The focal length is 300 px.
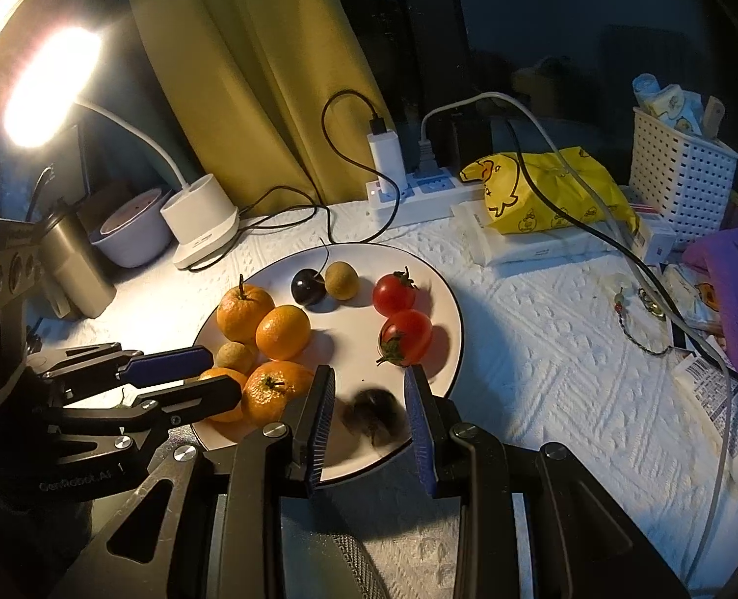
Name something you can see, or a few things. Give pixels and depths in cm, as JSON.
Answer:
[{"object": "dark fruit", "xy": [376, 414], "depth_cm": 15.2}]

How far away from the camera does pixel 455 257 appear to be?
0.773ft

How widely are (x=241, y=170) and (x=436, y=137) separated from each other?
0.800 ft

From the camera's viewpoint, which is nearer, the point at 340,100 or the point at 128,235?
the point at 340,100

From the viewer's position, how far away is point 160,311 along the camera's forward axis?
0.276m

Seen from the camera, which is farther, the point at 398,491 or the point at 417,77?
the point at 417,77

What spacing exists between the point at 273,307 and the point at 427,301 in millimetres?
105

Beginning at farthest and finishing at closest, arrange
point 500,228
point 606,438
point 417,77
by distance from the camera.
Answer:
point 417,77 → point 500,228 → point 606,438

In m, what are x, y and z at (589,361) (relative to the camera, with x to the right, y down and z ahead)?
(0.132, 0.037, 0.143)

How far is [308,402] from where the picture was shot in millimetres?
95

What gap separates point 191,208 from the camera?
0.327 meters

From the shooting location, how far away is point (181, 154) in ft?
1.037

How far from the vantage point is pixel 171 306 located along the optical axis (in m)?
0.279

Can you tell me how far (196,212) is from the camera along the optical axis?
33.2 centimetres

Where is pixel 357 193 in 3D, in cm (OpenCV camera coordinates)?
(-1.4, -12.7, 34.7)

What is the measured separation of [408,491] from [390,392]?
0.184 feet

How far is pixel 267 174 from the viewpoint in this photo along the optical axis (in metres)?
0.345

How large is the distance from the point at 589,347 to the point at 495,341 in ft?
0.208
